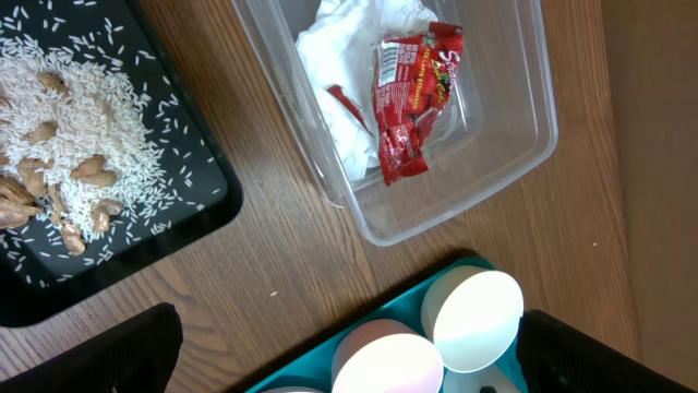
distant one of the surface at <146, 39>, the surface at <345, 317> ... the surface at <345, 317>
the surface at <669, 118> depth ... 40 centimeters
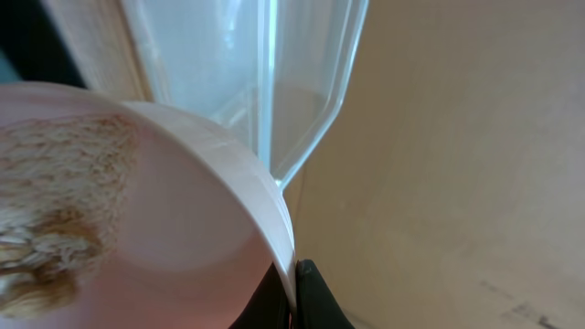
distant one of the surface at <439, 291>, the surface at <217, 61> ... the surface at <439, 291>
the surface at <302, 30> depth ... 34 centimeters
